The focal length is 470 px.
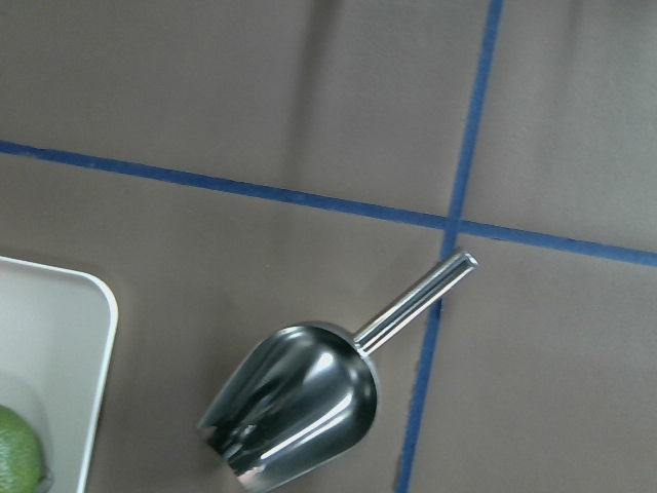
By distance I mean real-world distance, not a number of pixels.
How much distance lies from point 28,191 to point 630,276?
1.563 ft

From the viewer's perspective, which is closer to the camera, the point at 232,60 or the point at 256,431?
the point at 256,431

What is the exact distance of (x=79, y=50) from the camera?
38.3 cm

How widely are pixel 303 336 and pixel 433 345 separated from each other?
104 millimetres

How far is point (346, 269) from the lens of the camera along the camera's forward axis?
1.207ft

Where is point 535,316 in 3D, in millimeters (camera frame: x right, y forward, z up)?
(155, 359, -54)

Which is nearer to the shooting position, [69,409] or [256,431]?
[256,431]

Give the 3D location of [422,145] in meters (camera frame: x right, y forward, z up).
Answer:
(0.071, 0.365, 0.077)

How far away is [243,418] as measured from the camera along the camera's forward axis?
34.3cm

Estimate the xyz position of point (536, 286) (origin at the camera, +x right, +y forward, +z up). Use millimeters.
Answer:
(156, 359, -31)

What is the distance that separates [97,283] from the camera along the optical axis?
37.2 cm

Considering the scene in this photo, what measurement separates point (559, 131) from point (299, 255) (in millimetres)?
219

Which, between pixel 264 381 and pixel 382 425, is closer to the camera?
pixel 264 381

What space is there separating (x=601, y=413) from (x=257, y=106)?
352 millimetres

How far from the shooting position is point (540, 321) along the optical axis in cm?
35.8

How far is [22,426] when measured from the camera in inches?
13.91

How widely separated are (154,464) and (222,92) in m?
0.300

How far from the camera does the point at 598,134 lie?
0.357m

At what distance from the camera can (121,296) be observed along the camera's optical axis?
1.244 ft

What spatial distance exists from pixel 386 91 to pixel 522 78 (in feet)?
0.337

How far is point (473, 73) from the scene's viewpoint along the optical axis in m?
0.363
